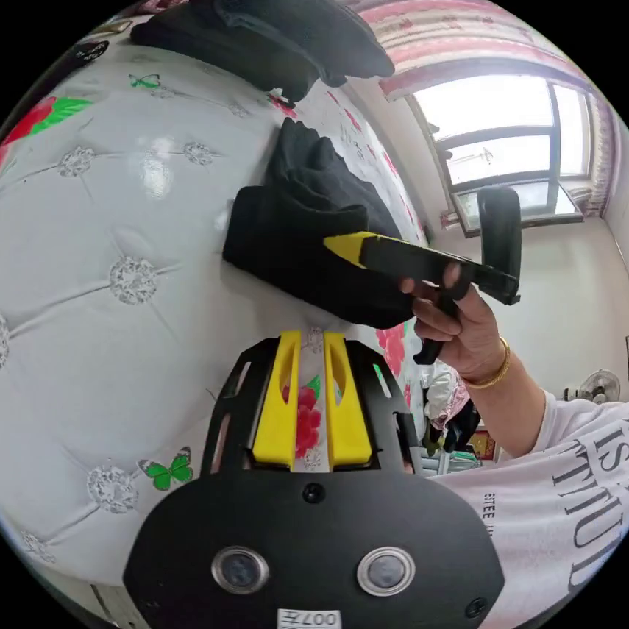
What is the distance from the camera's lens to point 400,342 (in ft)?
1.905

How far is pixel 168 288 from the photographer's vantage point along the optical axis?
145mm

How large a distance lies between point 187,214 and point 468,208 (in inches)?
122.84

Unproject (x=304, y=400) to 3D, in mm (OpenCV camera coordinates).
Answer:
(-13, 104, 239)

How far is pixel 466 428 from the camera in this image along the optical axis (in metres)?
0.860

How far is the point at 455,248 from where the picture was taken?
229.5 centimetres

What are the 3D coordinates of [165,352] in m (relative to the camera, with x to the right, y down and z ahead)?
(-0.115, 0.027, 0.134)

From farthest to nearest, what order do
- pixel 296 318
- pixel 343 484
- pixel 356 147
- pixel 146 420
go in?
pixel 356 147, pixel 296 318, pixel 146 420, pixel 343 484

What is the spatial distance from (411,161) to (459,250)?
1.328 meters

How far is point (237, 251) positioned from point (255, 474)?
0.192 m

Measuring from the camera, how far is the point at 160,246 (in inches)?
5.62

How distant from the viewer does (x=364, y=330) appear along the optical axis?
395 millimetres

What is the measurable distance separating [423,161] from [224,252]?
2.309 metres

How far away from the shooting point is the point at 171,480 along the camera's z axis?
0.103 m

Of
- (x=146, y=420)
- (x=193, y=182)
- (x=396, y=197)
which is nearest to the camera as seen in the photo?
(x=146, y=420)

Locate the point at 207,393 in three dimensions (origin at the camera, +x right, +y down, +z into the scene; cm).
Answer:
(-9.1, 6.4, 15.3)

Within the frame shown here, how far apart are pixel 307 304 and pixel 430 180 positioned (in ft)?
7.800

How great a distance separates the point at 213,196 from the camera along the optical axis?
18.8cm

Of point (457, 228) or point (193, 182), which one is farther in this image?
point (457, 228)

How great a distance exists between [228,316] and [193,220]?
10.0 cm

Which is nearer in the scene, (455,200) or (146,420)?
(146,420)

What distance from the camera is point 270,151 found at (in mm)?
270

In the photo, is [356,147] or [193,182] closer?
[193,182]
